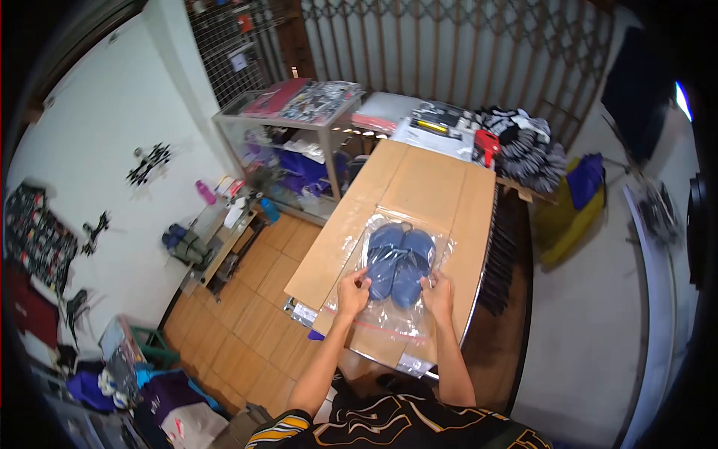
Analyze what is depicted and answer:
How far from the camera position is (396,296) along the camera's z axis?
22.35 inches

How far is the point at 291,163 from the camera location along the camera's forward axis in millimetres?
1409

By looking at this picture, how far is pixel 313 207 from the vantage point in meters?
1.749

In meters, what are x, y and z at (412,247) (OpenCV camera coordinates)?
(0.153, 0.045, 0.588)

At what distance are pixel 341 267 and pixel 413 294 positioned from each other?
0.720 feet

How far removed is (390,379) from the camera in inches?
46.35

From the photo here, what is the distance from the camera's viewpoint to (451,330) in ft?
1.438

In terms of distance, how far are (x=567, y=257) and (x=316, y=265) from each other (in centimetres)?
161.0

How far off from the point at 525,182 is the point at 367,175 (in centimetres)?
72.8

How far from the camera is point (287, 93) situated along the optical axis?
42.05 inches

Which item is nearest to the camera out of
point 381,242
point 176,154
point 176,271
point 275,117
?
point 381,242

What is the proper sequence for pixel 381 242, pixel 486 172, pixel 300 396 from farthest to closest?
pixel 486 172 → pixel 381 242 → pixel 300 396

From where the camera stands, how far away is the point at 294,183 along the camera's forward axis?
163.0cm

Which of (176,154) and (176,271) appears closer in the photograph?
(176,154)

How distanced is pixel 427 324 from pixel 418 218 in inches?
13.06

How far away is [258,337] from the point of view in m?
1.453

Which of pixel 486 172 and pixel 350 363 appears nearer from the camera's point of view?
pixel 486 172

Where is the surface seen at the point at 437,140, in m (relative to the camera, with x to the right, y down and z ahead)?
(0.363, -0.394, 0.909)

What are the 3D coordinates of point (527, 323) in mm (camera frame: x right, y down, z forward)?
(1236, 666, 1196)

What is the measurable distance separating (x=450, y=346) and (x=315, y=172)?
1.206 meters

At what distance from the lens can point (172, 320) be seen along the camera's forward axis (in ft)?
4.830

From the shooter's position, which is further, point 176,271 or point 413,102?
point 176,271

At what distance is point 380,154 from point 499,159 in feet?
1.812
